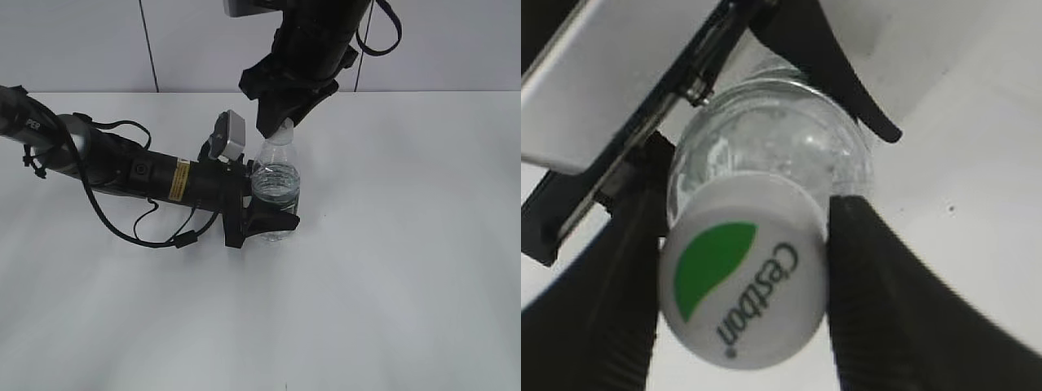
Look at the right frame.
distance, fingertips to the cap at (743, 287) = 1.7 centimeters
